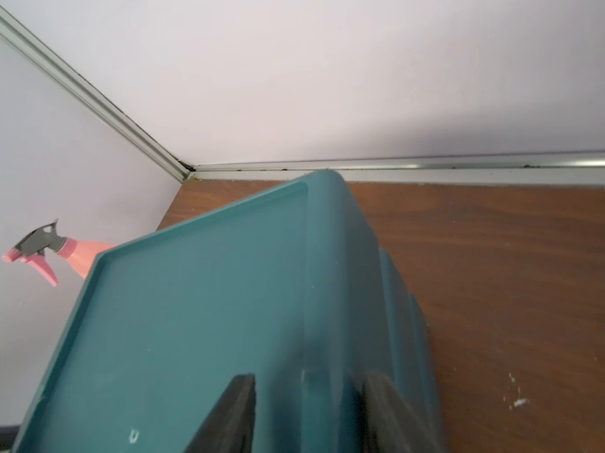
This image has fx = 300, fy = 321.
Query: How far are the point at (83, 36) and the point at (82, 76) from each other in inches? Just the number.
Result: 4.8
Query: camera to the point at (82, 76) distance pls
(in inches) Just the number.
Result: 20.8
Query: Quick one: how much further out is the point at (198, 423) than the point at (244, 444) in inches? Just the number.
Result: 1.1
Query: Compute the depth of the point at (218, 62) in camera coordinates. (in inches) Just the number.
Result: 14.5
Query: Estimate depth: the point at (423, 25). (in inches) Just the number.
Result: 9.8
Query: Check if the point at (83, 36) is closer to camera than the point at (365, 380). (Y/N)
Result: N
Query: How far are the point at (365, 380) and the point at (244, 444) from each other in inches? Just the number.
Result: 1.5
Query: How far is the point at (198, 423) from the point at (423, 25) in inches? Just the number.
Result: 11.7
